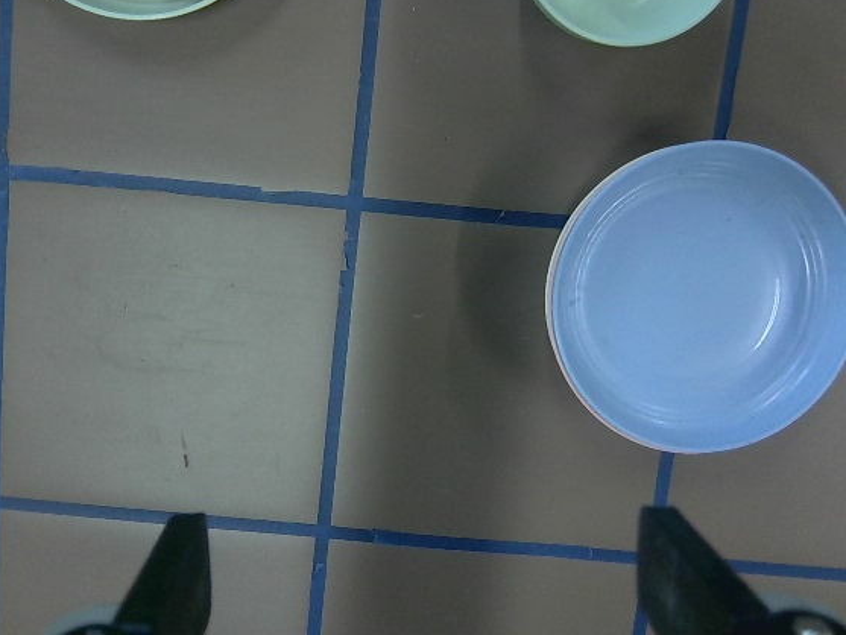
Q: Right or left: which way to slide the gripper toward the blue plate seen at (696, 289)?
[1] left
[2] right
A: 2
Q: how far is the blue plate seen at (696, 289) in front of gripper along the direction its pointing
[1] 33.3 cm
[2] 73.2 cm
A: 1
